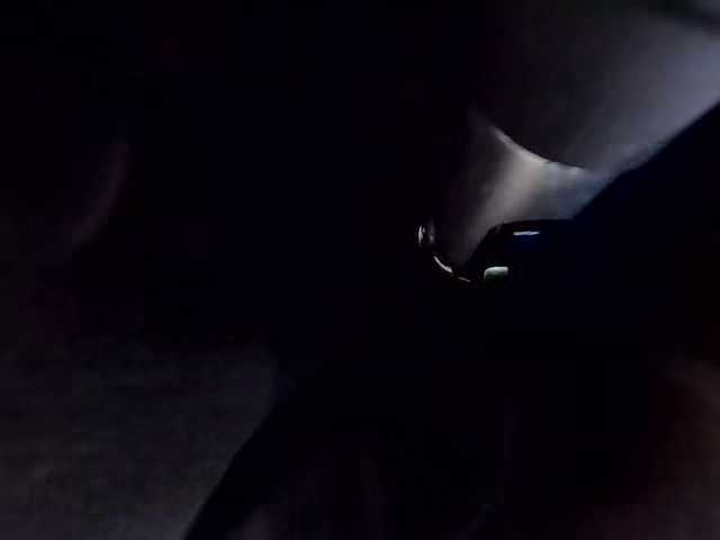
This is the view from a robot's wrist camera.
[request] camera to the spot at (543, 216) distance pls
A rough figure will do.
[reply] Estimated at 7 cm.
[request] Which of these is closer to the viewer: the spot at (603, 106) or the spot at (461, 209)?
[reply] The spot at (603, 106).
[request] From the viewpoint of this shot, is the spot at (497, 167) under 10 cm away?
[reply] yes
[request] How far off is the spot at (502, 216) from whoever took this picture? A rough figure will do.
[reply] Maybe 8 cm.
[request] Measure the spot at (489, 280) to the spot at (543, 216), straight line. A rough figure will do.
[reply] Approximately 3 cm.
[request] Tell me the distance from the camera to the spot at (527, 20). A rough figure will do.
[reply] 5 cm or so.
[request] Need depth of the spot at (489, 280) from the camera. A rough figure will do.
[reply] About 9 cm from the camera.
